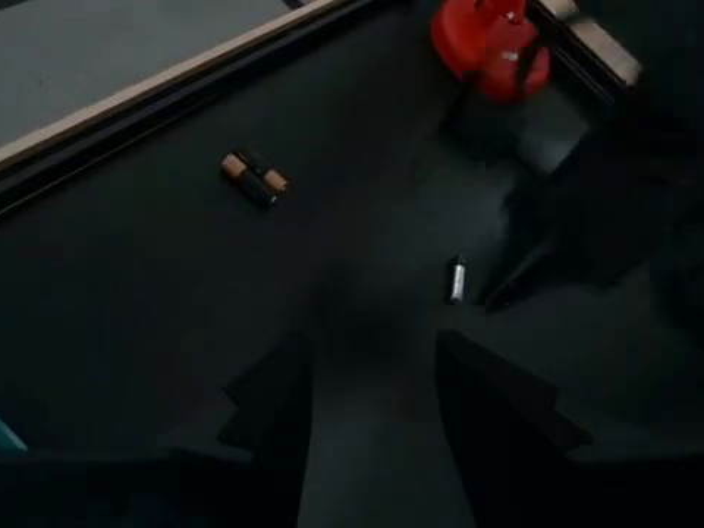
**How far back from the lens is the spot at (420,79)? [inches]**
about 19.9 in

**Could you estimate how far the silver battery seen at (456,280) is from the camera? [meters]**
about 0.412 m

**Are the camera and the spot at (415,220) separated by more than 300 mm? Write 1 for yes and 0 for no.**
1

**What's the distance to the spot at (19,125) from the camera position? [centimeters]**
about 114.8 cm

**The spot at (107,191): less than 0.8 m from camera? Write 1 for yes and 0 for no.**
1

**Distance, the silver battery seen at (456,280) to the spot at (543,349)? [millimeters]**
about 98 mm

